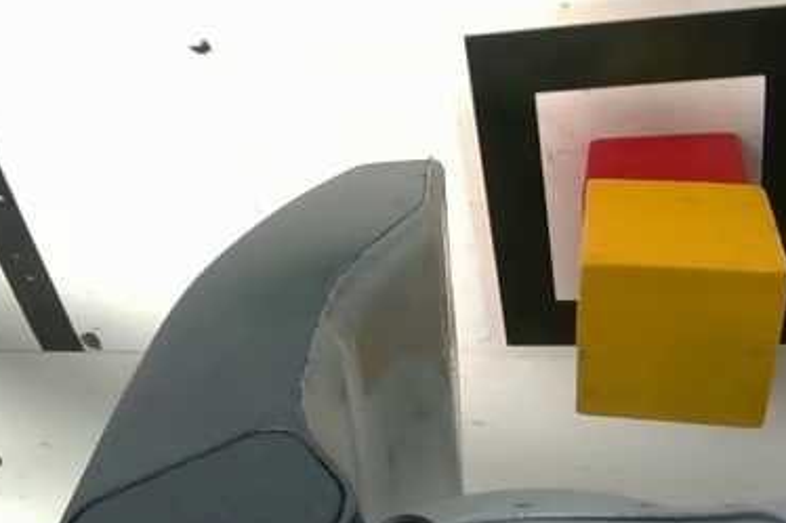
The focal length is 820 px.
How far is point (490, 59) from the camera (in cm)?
23.0
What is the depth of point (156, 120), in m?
0.263
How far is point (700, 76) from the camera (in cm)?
22.0
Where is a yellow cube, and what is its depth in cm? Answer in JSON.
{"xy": [684, 269], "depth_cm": 16.4}
